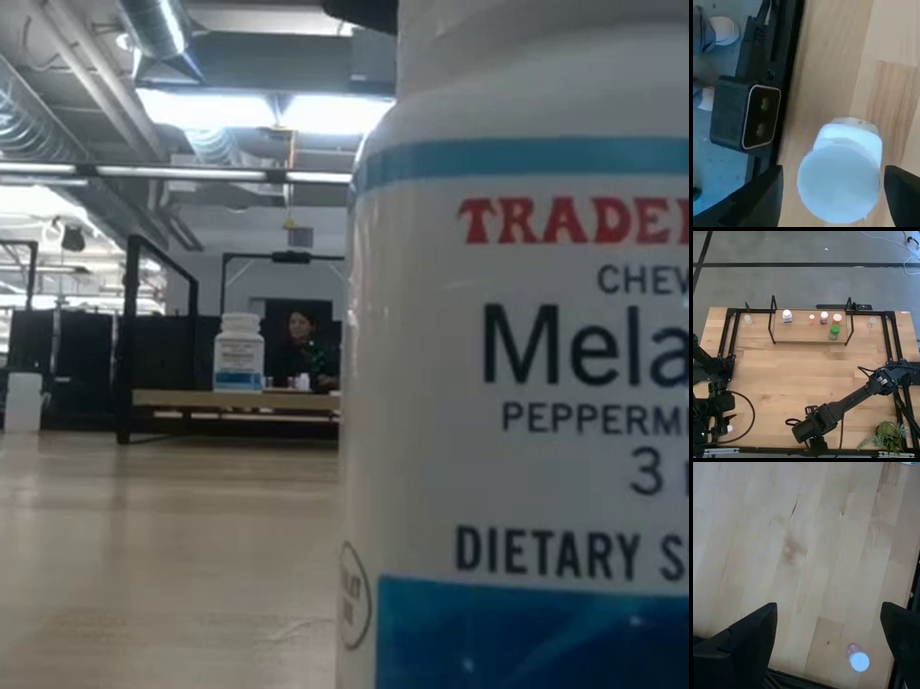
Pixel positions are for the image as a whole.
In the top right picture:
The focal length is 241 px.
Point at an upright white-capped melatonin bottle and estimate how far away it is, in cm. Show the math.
Location: (841, 180)
Endpoints: (799, 168), (881, 173)
Size in pixels = √((881 − 799)² + (173 − 168)²) = 82 px
True size ≈ 3.8 cm
Depth = focal length × true size / size in pixels = 241 × 3.8 / 82 = 11.2 cm
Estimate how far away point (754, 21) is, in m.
0.162
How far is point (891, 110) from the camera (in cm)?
18.0
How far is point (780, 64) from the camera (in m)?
0.193
